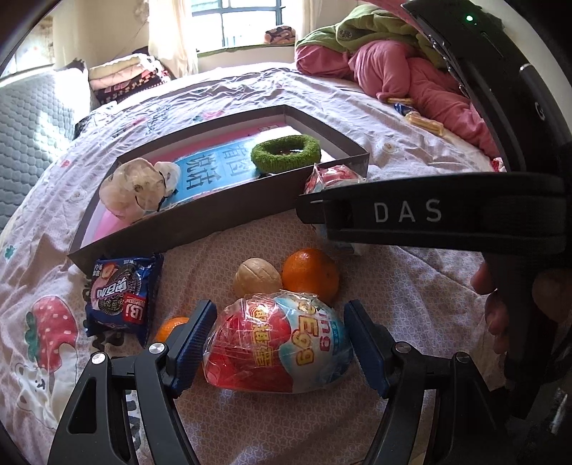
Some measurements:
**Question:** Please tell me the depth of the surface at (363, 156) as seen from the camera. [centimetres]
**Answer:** 17.9 centimetres

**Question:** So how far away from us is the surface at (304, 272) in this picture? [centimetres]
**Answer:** 12.8 centimetres

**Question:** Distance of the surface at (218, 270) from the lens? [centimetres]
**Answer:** 15.5 centimetres

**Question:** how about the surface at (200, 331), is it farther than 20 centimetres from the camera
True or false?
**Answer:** false

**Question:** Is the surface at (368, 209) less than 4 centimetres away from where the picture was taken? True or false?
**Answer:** false

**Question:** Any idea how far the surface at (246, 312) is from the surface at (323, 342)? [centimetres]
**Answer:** 3.5 centimetres

